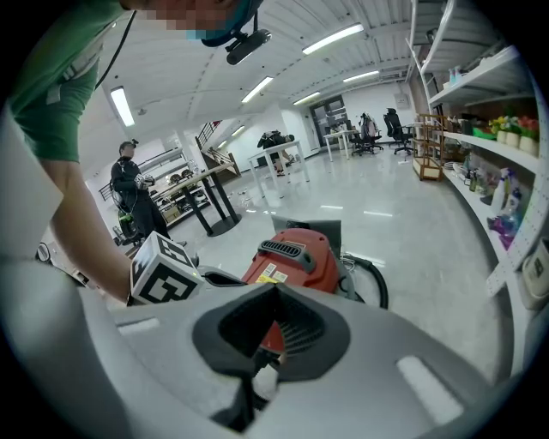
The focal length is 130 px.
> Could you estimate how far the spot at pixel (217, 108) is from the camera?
326.4 cm
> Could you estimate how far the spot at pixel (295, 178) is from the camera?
287.1 cm
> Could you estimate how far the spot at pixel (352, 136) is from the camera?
371.3 cm
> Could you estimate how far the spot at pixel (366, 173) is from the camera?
181.2 cm
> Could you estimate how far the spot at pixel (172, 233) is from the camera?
252.7 cm
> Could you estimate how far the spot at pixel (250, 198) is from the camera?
260.7 cm
